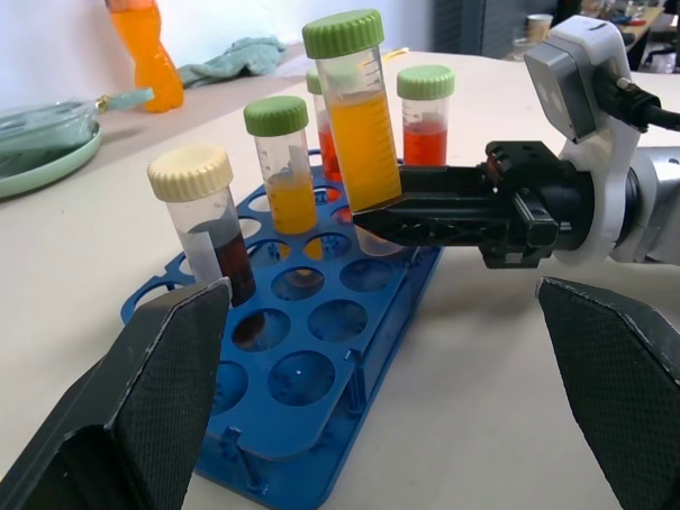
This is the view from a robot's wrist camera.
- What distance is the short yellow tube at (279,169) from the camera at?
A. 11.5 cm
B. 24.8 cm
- B
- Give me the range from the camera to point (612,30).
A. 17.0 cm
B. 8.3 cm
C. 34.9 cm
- A
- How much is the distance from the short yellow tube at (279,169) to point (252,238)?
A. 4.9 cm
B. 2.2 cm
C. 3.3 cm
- A
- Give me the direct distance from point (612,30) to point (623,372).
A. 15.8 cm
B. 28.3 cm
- A
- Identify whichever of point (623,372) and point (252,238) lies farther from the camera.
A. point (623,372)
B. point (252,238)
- B
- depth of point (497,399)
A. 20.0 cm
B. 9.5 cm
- A
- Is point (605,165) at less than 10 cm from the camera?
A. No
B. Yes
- A
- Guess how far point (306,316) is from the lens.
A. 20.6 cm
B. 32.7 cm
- A
